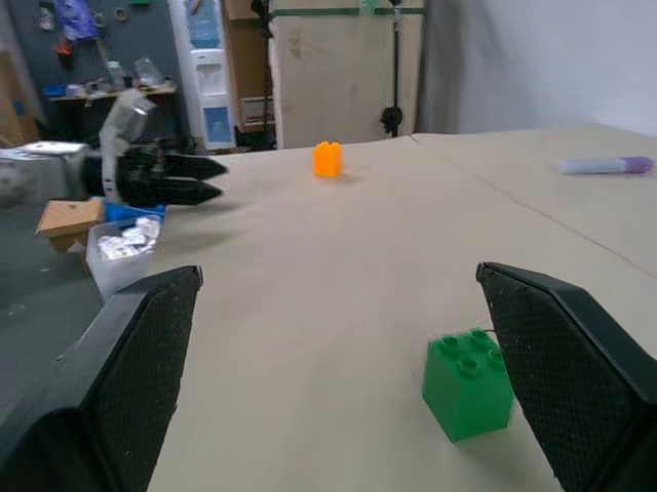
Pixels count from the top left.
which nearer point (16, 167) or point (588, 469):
point (588, 469)
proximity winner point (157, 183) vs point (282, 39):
point (157, 183)
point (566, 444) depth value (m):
0.069
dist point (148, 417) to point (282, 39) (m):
1.094
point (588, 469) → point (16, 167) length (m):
0.456
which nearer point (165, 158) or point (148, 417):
point (148, 417)
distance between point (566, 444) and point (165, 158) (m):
0.437
